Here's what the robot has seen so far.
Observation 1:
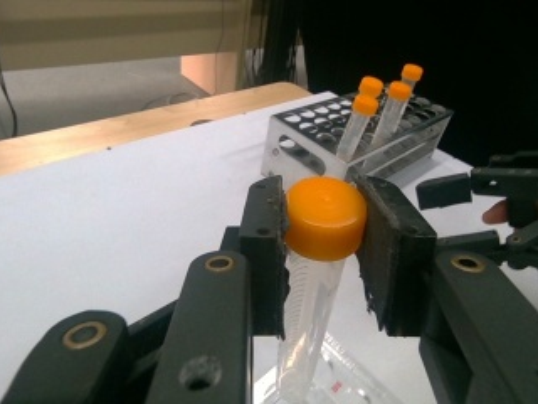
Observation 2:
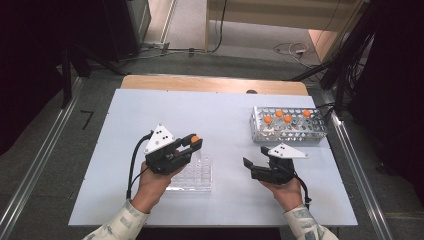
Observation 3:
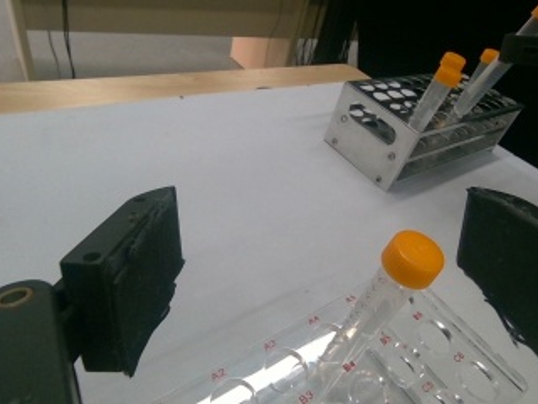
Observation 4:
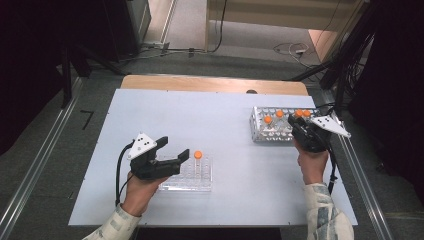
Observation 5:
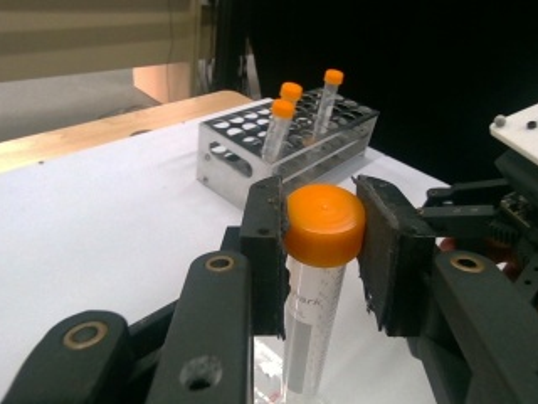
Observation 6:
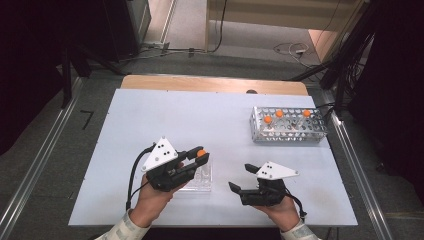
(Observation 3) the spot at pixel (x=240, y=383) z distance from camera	137 mm.
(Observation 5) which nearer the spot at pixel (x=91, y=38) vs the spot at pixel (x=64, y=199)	The spot at pixel (x=64, y=199).
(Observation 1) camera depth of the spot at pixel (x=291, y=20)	1464 mm.
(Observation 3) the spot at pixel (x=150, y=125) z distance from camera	376 mm.
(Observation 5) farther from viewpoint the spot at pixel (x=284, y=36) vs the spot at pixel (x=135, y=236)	The spot at pixel (x=284, y=36).
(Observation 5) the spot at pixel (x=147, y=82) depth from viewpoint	2221 mm.
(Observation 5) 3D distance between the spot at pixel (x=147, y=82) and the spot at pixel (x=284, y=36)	1150 mm.
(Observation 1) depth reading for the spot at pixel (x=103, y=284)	281 mm.
